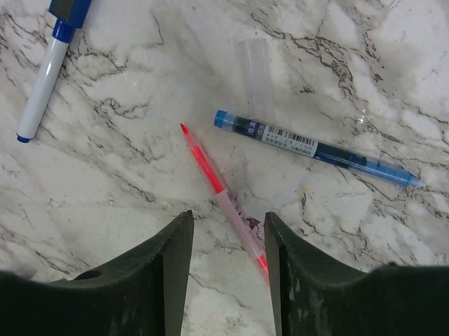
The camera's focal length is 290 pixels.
Given the fingertips' 20 centimetres straight-line range, does the translucent pen cap at 254,49 lie out of range?
(1) No
(2) Yes
1
Quick one: left or right to back the gripper off from the red pen at 253,246?
(1) right
(2) left
2
Is the translucent pen cap at 254,49 down or up from the blue pen at 290,140 as it appears in the image?
(1) up
(2) down
1
In the picture, do the jaws of the gripper sit to the left or to the right of the blue pen at 290,140?
(1) right
(2) left
2
